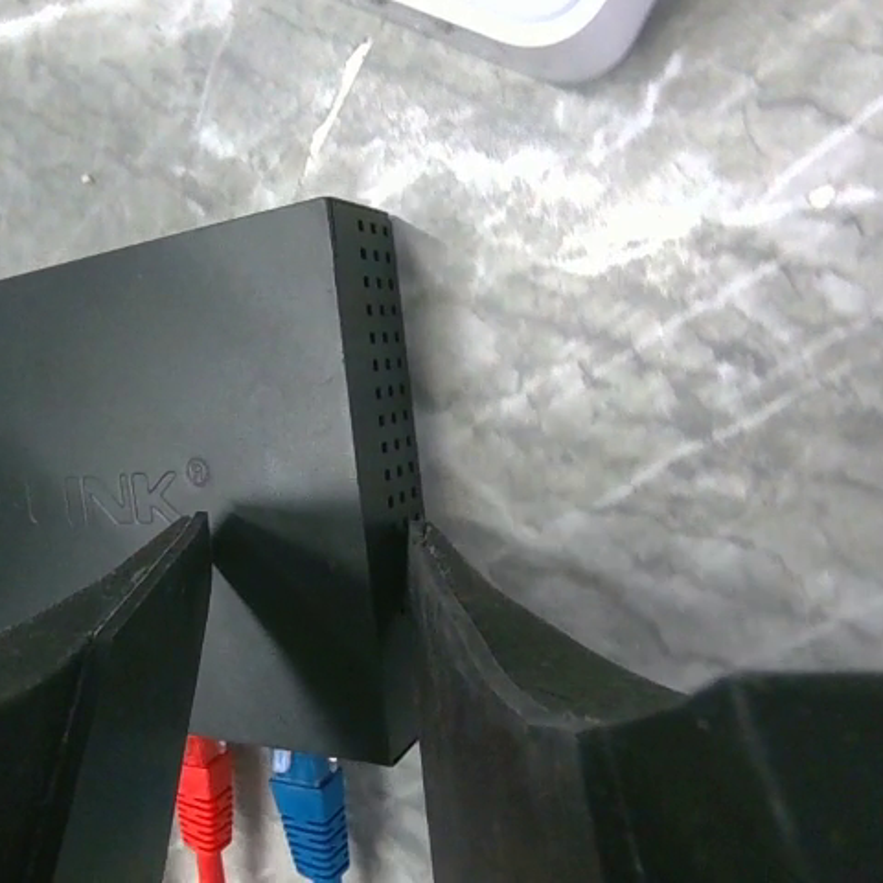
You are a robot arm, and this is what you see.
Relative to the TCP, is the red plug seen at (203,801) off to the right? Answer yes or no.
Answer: no
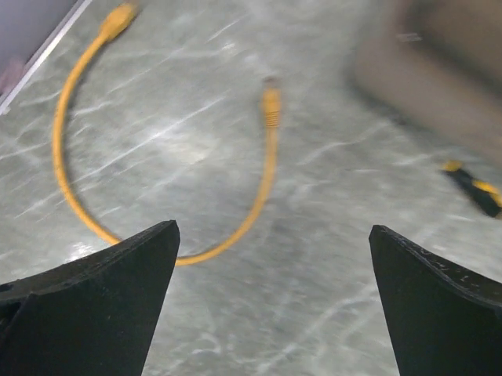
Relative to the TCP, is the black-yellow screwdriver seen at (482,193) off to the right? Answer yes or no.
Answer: yes
